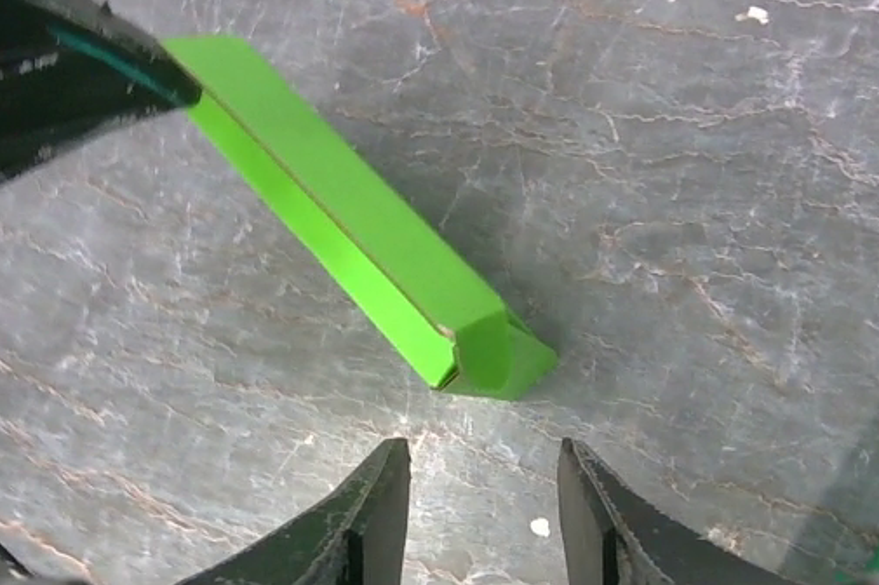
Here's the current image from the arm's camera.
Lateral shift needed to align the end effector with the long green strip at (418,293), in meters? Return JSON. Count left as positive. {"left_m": 0.015}
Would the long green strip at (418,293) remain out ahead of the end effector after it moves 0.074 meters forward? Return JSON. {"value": false}
